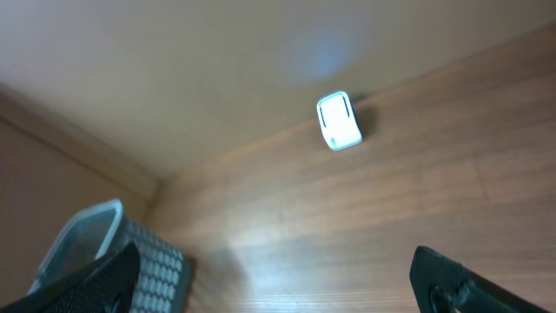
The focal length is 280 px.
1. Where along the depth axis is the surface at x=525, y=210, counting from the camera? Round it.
Roughly 46 cm
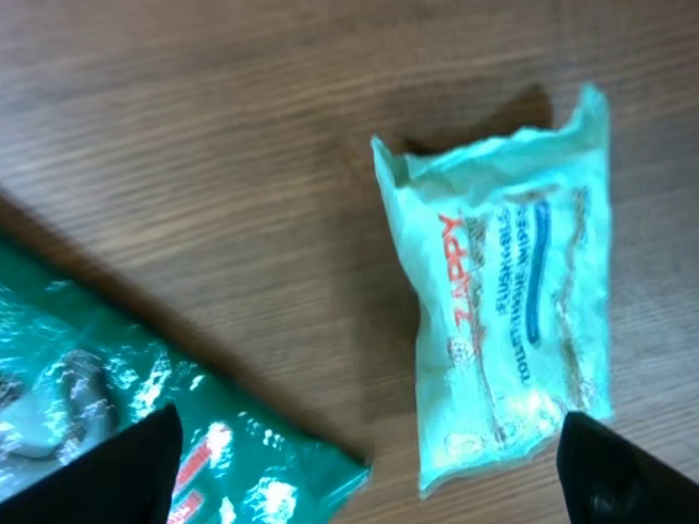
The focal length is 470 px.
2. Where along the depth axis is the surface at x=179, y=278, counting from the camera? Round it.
Roughly 16 cm
